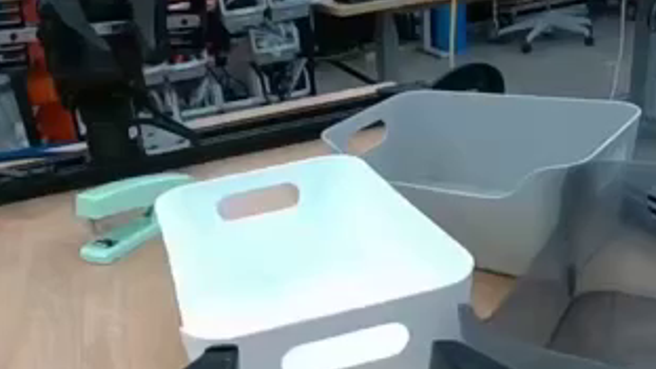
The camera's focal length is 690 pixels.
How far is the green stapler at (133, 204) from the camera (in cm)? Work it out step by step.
Actual size ≈ 5.3 cm
Edge pixels: (129, 180), (140, 243)
Apparent size = √((140 − 129)² + (243 − 180)²) = 64 px
Distance from the camera = focal length × actual size / apparent size = 690 × 5.3 / 64 = 57.1 cm
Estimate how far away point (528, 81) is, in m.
3.212
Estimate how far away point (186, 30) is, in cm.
59.6
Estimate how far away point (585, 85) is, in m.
3.046
